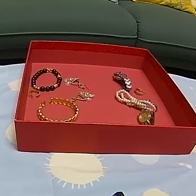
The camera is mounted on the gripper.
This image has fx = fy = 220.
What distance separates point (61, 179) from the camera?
Its depth is about 9.0 inches.
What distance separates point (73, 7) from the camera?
Its depth is about 37.6 inches.
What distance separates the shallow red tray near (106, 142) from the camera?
Its depth is about 10.1 inches.
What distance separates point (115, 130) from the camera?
Its depth is about 9.8 inches.
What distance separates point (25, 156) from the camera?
Its depth is about 9.6 inches.
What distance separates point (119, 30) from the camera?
Its depth is about 36.9 inches.
